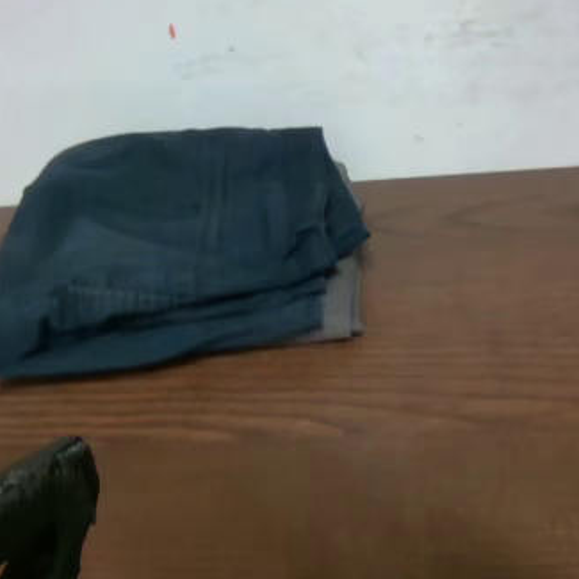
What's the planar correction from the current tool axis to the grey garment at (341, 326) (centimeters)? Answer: Left: 1.9 centimeters, then down: 13.8 centimeters.
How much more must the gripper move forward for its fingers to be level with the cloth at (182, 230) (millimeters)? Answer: 327 millimeters.
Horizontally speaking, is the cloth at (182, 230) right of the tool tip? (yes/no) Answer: No.
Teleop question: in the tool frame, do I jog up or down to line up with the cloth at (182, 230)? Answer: Down.
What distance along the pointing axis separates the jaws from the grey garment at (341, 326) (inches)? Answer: 10.1 inches.
